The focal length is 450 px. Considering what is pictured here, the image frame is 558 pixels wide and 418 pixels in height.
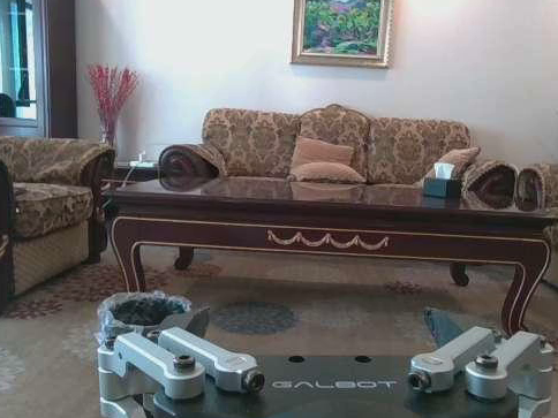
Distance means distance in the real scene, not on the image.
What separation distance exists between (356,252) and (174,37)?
112.15 inches

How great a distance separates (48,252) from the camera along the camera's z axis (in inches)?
82.71

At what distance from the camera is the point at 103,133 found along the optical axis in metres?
3.74

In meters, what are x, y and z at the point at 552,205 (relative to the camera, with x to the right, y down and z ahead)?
(1.500, -0.019, 2.403)

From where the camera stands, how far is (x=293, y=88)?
3752 mm

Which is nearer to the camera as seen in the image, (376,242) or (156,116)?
(376,242)

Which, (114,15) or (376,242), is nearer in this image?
(376,242)

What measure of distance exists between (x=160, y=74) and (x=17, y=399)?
10.097 ft

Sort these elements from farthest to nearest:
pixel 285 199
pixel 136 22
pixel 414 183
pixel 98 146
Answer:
pixel 136 22 → pixel 414 183 → pixel 98 146 → pixel 285 199

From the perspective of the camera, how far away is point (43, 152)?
2458 mm

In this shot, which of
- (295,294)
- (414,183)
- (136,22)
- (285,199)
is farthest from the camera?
(136,22)

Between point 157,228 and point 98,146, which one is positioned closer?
point 157,228

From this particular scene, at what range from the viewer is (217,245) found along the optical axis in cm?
175.7

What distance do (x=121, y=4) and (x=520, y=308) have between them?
3.69 meters

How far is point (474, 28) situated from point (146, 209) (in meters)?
3.12

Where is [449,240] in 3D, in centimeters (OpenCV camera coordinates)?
(64.3, 11.8, 168.1)

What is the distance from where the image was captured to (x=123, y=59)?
12.579 feet

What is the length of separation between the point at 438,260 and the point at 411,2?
8.809 ft

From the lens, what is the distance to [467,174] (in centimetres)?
287.0

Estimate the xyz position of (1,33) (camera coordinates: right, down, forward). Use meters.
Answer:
(-2.119, -1.342, 3.518)

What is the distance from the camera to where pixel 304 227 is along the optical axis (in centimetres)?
171.5

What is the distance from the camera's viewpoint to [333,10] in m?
3.63

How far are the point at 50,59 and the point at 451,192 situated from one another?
3137mm
